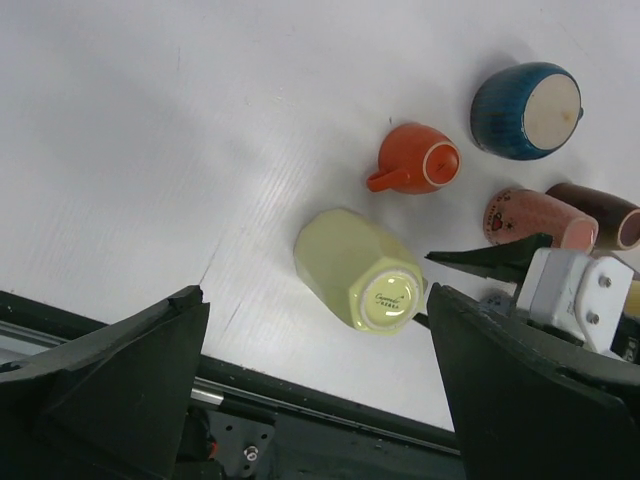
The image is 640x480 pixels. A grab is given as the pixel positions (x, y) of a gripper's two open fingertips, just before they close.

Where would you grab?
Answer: [[326, 322], [405, 233]]

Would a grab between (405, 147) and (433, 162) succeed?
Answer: No

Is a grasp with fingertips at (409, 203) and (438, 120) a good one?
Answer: Yes

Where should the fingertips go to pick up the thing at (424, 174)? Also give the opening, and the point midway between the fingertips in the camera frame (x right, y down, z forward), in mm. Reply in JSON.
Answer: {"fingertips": [[408, 205], [427, 113]], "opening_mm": 81, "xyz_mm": [84, -76, 348]}

